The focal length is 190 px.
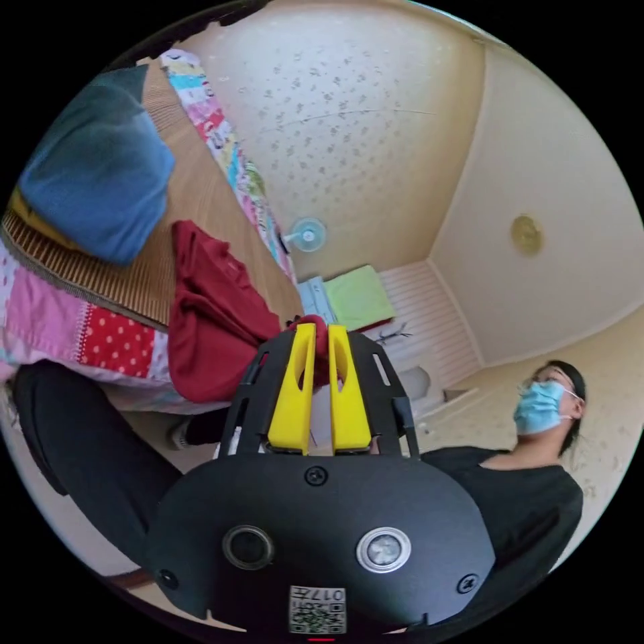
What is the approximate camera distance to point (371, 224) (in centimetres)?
242.8

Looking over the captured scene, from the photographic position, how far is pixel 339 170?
1.569m

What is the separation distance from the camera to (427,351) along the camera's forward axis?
299.7cm

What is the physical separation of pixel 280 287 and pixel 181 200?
982 millimetres

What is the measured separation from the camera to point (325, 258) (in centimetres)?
289.1

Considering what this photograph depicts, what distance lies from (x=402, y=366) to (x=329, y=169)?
297.1 cm

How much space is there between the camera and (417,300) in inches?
128.98

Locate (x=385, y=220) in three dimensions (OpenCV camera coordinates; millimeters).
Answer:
(868, -1555, 2395)

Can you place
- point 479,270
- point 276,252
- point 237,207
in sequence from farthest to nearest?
1. point 479,270
2. point 276,252
3. point 237,207

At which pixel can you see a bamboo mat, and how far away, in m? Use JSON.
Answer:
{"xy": [194, 202], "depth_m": 0.464}

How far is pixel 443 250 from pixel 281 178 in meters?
2.967

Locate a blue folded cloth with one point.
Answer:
(100, 174)

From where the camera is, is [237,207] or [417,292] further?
[417,292]

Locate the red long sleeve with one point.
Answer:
(214, 315)

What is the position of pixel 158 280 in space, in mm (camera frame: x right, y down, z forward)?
(-351, -100, 299)

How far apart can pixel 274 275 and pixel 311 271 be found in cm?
187.6

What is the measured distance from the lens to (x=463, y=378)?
2.783 metres

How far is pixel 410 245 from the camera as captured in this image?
3.031 m

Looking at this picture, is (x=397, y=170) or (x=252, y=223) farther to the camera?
(x=397, y=170)

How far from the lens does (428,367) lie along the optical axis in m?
2.916
